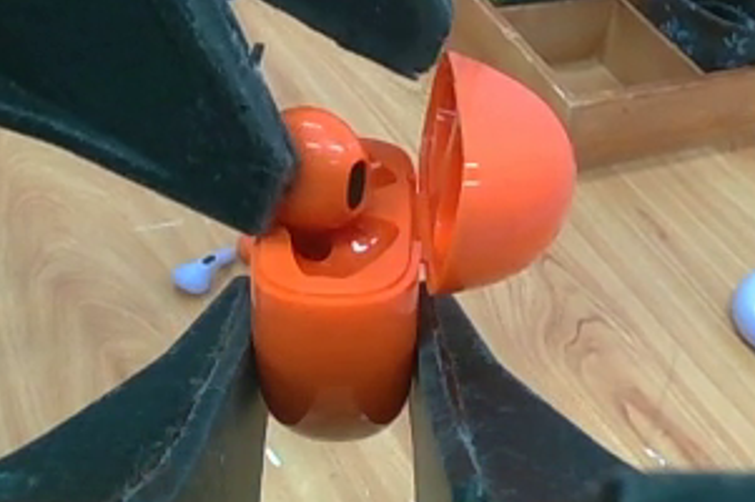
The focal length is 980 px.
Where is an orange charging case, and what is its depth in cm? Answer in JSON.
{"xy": [467, 222], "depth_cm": 10.6}
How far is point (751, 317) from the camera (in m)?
0.44
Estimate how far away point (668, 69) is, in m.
0.54
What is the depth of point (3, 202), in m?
0.45
